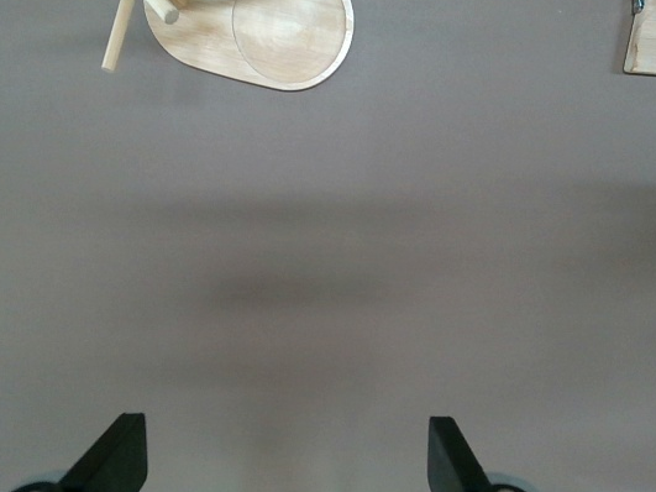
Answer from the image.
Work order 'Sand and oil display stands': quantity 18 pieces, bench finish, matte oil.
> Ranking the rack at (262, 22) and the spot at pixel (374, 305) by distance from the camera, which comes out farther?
the spot at pixel (374, 305)
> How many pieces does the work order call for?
The work order calls for 18 pieces.
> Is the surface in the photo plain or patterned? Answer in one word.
Plain
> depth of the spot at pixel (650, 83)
about 54.9cm
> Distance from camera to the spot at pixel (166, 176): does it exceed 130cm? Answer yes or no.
no
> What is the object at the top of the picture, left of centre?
A pale stand with rod-like pegs
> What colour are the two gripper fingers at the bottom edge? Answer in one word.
Black
